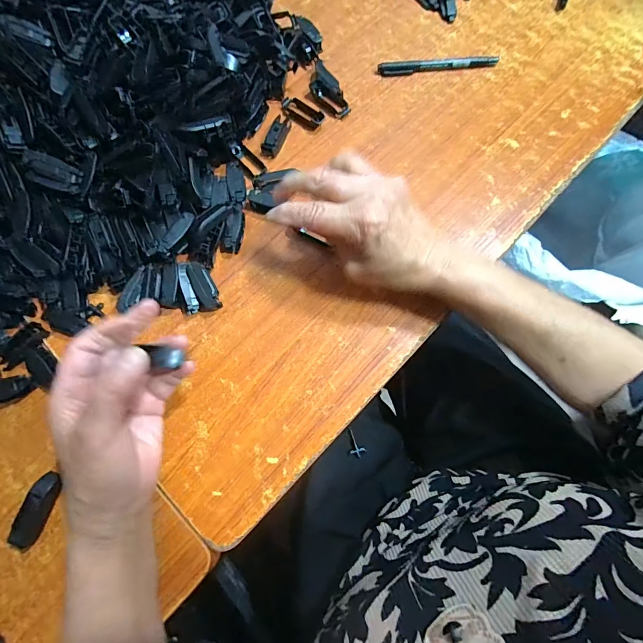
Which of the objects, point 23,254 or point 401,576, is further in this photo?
point 23,254

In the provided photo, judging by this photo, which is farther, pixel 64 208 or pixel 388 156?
pixel 388 156

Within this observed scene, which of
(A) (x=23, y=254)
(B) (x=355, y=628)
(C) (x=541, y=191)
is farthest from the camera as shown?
(C) (x=541, y=191)

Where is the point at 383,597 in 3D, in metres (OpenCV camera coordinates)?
(0.042, 0.187, 0.246)

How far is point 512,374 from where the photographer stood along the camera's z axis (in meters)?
0.390

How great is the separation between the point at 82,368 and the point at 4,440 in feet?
0.479

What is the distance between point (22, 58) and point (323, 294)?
0.366m

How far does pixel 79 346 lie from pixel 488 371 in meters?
0.388

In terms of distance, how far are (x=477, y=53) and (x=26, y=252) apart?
1.768 ft

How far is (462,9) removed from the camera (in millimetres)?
455

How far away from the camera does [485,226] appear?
370 millimetres

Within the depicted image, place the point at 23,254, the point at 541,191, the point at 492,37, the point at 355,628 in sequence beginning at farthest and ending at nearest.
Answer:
1. the point at 492,37
2. the point at 541,191
3. the point at 23,254
4. the point at 355,628

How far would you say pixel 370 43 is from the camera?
44.7 centimetres

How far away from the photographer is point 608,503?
0.233 meters

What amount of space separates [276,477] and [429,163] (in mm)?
349

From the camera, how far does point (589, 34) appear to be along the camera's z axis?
0.437 m

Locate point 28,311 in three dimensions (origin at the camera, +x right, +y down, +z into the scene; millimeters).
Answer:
(-278, -9, 345)

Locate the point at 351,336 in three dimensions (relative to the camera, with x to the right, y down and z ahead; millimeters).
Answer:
(28, 14, 341)

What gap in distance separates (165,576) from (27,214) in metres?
0.339

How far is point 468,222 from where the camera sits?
37.3 cm

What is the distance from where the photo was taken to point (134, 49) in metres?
0.351

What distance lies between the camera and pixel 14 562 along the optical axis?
0.297 meters
